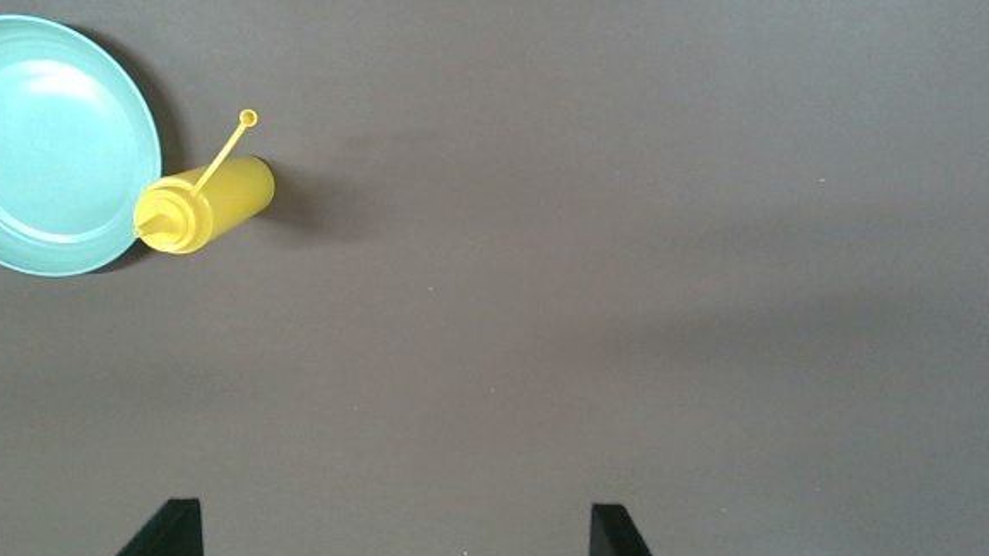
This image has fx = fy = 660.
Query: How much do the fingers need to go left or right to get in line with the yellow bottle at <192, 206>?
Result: I'd say 13.7 centimeters left.
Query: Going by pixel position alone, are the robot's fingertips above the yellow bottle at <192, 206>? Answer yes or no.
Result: No.
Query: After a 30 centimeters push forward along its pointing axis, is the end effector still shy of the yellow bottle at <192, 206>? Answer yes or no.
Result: No.
